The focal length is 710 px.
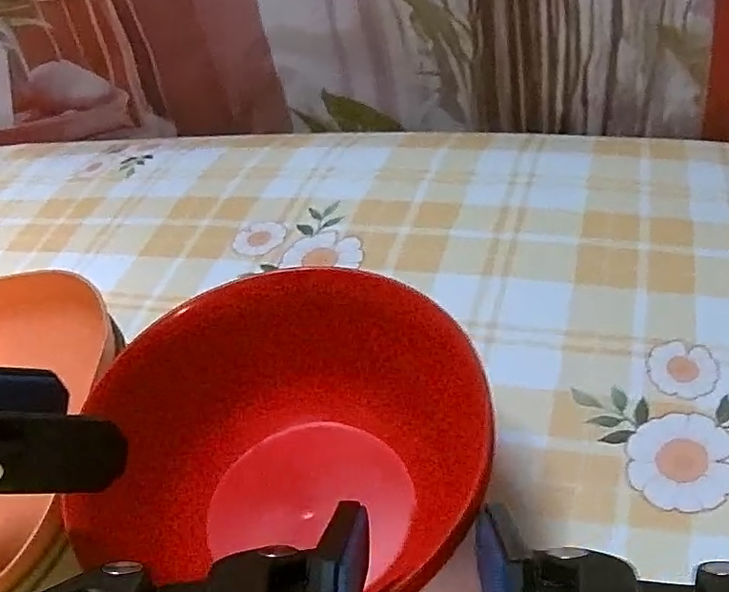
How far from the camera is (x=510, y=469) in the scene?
226 millimetres

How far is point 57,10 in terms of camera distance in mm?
509

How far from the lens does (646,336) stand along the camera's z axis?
25.5 cm

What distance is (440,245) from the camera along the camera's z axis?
12.48 inches

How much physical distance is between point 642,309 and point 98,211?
1.004 feet

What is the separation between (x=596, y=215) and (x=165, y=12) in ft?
1.173

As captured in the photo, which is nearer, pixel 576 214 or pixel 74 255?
pixel 576 214

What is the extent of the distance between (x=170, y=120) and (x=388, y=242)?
32.3cm

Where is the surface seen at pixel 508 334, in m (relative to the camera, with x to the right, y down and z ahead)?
(0.055, 0.014, 0.270)

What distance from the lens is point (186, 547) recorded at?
18.1cm

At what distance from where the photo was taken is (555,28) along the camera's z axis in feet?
1.301

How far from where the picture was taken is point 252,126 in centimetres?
54.4

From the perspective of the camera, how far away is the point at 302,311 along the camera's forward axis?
187 mm

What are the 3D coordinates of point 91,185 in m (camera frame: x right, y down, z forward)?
(-0.176, -0.073, 0.430)

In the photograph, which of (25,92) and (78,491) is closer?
(78,491)

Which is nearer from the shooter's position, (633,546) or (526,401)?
(633,546)

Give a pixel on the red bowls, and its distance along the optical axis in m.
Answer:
(302, 432), 0.196 m

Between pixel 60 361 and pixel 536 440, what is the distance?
190 mm
